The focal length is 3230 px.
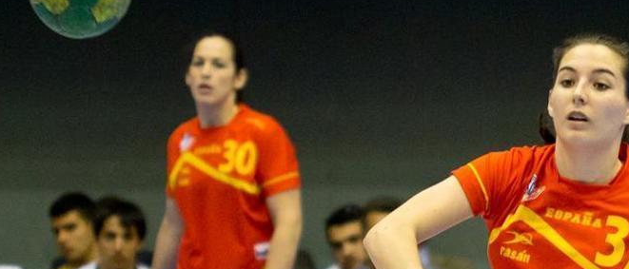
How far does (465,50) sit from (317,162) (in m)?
1.15

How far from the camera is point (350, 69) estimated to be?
2002cm

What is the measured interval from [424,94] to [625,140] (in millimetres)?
11713

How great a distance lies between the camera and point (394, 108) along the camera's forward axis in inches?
785

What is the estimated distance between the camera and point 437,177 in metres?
19.8

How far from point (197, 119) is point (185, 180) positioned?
405mm

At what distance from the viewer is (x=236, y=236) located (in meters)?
12.2

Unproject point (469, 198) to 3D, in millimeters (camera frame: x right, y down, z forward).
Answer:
(364, 150, 7583)

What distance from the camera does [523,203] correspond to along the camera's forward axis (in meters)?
7.76

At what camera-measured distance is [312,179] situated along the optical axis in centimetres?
1997

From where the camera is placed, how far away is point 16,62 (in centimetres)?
2020

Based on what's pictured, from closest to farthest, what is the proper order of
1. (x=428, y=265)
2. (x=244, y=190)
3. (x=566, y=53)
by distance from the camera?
1. (x=566, y=53)
2. (x=244, y=190)
3. (x=428, y=265)

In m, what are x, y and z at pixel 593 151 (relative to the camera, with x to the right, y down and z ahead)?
(0.66, 0.04, 7.63)

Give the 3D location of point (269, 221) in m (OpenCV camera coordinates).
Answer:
(-0.17, 0.33, 12.36)

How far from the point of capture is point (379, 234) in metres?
7.20

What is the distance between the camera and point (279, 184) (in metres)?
12.2

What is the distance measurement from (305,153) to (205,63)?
7.71 meters

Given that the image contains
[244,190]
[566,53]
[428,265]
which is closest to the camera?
[566,53]

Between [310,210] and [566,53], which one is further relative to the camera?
[310,210]

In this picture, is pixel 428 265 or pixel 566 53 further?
pixel 428 265

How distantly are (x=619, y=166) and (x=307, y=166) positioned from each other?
12.2 meters

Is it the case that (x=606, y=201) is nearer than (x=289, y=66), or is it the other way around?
(x=606, y=201)

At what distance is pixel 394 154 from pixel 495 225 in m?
12.0
